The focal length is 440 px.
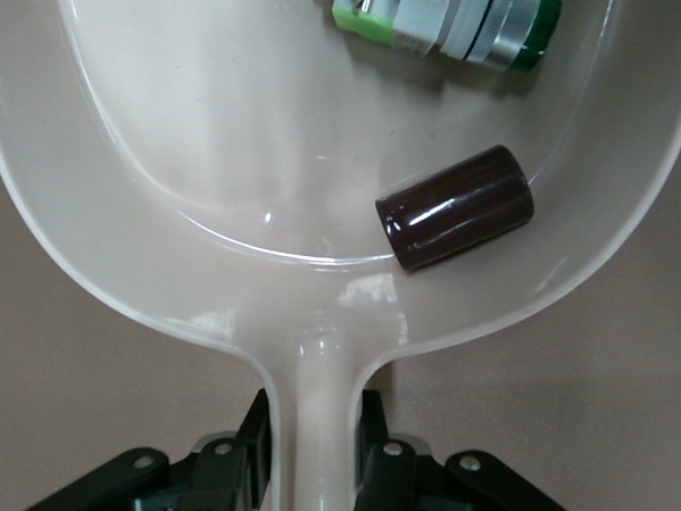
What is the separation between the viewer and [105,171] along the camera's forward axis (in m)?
0.177

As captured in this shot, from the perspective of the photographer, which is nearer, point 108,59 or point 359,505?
point 359,505

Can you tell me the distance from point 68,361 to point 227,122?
0.144m

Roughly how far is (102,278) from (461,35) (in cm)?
15.4

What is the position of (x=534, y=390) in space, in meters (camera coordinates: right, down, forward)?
(0.089, 0.062, 0.198)

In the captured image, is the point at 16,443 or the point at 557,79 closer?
the point at 557,79

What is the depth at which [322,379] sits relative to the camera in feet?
0.489

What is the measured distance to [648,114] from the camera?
0.476 feet

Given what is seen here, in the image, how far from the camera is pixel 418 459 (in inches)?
4.75

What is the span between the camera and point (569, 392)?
0.645ft

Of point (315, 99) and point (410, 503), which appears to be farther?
point (315, 99)

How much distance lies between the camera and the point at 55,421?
23.0cm

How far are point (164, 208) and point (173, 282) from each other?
4.4 centimetres

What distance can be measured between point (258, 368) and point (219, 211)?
0.263 feet

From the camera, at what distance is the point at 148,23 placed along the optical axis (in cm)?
18.2

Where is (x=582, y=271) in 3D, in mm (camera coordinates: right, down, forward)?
(76, 5, 137)

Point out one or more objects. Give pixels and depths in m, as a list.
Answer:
- component (445, 16): 0.162 m
- dustpan (206, 158): 0.193 m
- cylinder (454, 206): 0.175 m

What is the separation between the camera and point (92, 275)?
0.144 meters
